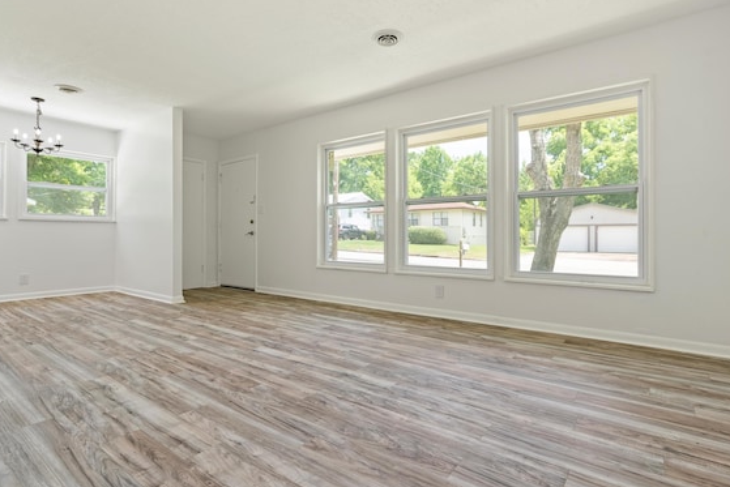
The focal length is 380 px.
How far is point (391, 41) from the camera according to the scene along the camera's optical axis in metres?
3.15

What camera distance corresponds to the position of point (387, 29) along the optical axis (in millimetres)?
2987

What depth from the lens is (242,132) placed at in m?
6.13

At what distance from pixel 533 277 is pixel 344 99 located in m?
2.96

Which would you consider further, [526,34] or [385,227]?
[385,227]

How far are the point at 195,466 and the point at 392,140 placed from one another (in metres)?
3.72

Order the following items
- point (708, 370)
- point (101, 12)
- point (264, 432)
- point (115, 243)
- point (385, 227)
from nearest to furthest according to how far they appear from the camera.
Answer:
point (264, 432) → point (708, 370) → point (101, 12) → point (385, 227) → point (115, 243)

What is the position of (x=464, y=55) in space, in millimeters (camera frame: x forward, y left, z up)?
(3395, -912, 1721)

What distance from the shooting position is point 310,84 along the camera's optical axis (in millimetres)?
4118

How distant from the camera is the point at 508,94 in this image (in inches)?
140

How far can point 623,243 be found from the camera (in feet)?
10.2

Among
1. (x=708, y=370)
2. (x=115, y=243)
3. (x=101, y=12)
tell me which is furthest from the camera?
(x=115, y=243)

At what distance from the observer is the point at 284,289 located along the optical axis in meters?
5.59

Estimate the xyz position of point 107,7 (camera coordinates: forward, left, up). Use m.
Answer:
(2.76, 1.84, 1.70)

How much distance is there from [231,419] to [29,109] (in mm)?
5575

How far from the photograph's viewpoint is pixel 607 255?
3.17 m

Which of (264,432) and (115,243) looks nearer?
(264,432)

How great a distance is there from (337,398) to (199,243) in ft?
17.0

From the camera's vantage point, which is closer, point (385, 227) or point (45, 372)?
point (45, 372)

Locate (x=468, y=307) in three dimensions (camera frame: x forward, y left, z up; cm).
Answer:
(385, -105, -64)

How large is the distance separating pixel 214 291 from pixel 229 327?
2523mm

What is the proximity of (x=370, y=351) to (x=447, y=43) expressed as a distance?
263cm

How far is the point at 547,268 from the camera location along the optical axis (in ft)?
11.4
